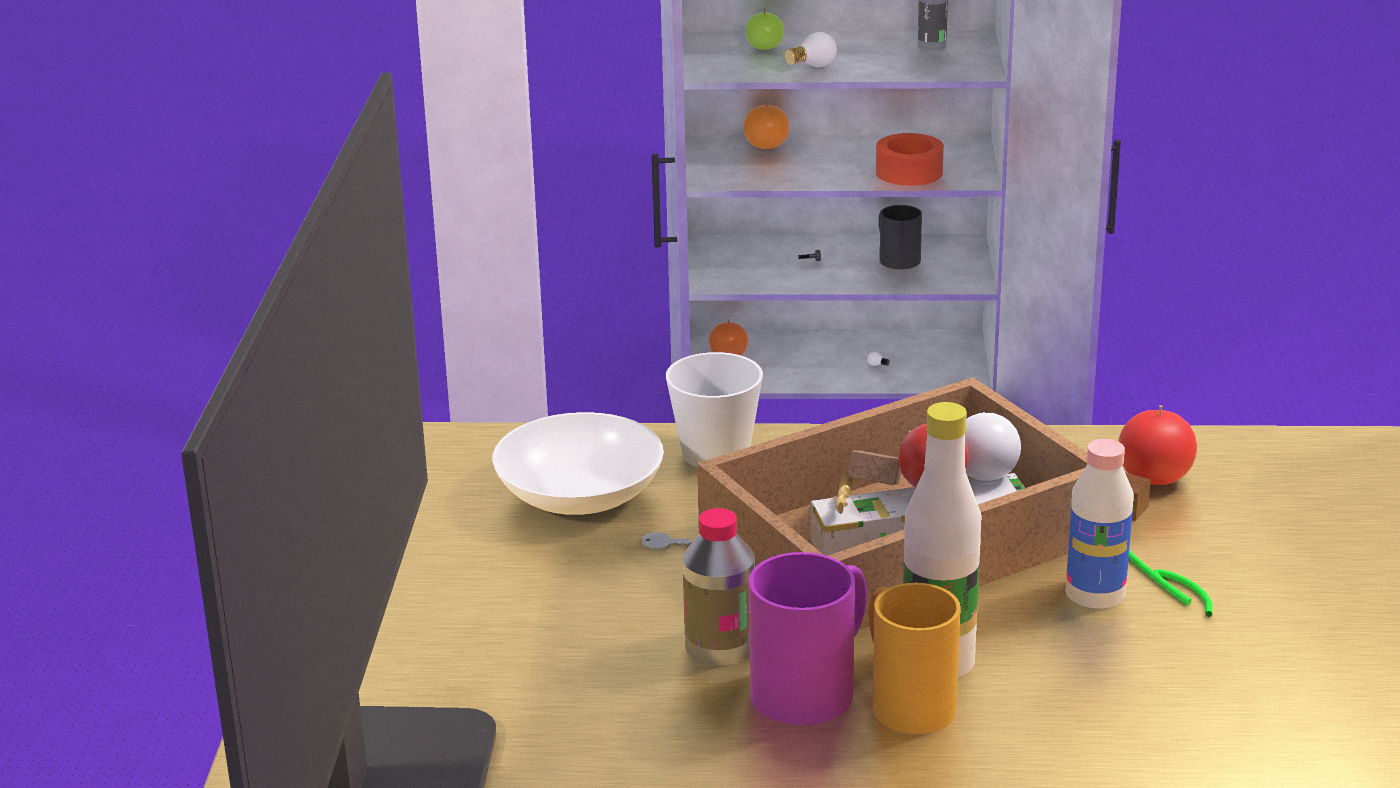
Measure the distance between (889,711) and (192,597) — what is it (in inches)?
72.10

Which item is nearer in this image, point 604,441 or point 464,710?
point 464,710

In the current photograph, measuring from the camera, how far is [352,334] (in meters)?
1.615

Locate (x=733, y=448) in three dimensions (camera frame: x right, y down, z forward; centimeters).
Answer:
(3.1, 5.1, 212.8)

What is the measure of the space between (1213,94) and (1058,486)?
3.339m

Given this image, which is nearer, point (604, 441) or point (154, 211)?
point (604, 441)

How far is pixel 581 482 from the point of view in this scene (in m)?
2.115

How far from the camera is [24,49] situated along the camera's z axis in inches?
217.43

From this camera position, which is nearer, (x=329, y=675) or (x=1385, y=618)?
(x=329, y=675)

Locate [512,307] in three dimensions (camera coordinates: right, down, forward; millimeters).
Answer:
(-280, -129, 3399)

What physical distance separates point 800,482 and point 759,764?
0.378 meters

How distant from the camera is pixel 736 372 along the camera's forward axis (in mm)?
2163

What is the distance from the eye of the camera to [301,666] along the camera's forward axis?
58.00 inches

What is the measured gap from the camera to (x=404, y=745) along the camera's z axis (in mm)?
1755

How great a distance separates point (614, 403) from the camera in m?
3.871

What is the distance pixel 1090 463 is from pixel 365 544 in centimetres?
60.7

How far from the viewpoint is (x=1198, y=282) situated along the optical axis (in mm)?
4243

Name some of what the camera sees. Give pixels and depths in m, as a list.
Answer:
- key [661, 541]: 2.022 m
- box [874, 467]: 1.998 m
